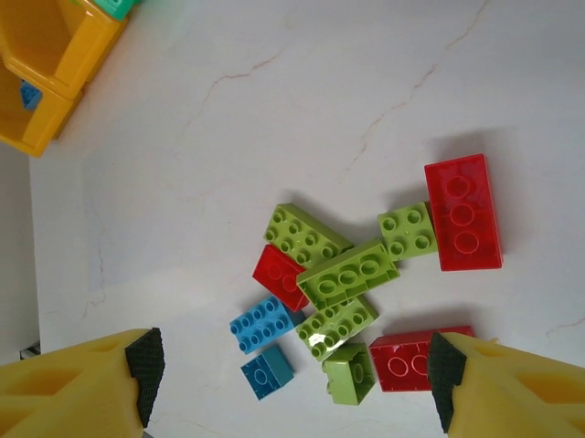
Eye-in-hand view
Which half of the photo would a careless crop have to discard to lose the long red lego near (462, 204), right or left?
right
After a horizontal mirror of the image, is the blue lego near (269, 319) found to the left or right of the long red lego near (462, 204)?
right
